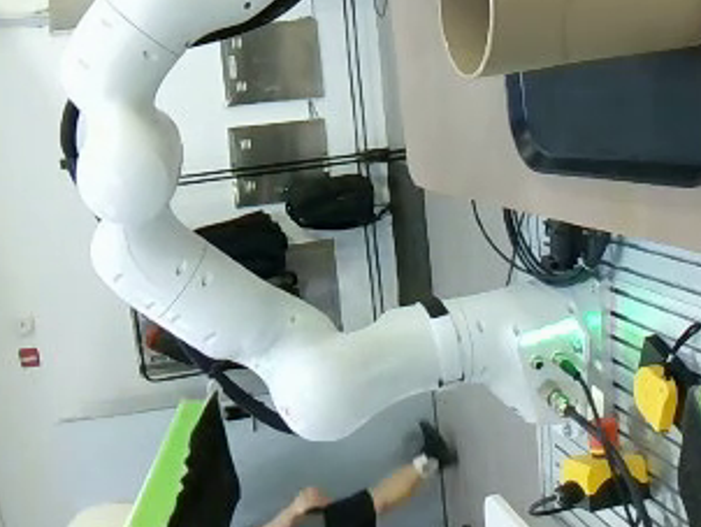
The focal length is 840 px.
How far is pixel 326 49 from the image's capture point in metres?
4.223

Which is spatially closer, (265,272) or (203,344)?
(203,344)

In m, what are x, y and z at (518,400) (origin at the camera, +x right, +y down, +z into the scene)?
(0.204, 0.171, 1.016)

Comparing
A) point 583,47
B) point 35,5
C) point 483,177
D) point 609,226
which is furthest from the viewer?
point 35,5

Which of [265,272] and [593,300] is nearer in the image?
[593,300]

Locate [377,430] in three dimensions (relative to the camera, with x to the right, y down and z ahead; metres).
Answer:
(0.129, 0.863, 4.296)

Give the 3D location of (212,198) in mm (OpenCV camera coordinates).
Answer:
(-696, -318, 4190)

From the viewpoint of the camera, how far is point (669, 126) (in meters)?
0.537

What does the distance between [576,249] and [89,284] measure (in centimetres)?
355.4

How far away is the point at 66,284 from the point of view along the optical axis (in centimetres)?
411.7

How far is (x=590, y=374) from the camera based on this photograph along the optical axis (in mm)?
972

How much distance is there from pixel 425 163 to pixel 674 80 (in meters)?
0.585

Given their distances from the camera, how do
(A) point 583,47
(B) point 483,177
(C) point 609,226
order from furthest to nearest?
1. (B) point 483,177
2. (C) point 609,226
3. (A) point 583,47

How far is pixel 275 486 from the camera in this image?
4.219 meters

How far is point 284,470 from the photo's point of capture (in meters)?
4.214

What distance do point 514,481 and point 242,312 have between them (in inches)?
107.17

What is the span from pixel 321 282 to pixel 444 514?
1.469m

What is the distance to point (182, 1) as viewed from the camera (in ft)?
2.722

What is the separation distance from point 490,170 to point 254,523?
371.1 cm

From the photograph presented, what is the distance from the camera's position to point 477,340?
0.996 metres

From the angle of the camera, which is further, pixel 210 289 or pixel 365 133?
pixel 365 133

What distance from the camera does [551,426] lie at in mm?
1029

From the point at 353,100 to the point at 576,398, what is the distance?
136.92 inches
